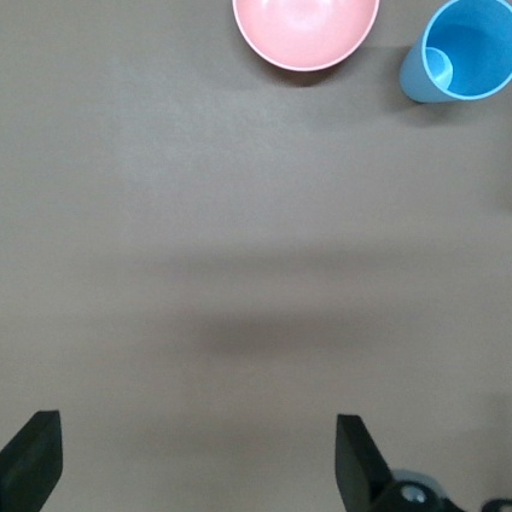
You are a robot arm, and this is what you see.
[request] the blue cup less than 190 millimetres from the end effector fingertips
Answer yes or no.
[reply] no
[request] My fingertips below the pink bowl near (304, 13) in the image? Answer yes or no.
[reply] yes
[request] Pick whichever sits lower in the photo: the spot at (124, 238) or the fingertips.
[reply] the fingertips
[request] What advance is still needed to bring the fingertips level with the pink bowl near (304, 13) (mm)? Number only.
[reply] 335
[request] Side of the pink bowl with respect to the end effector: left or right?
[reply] right
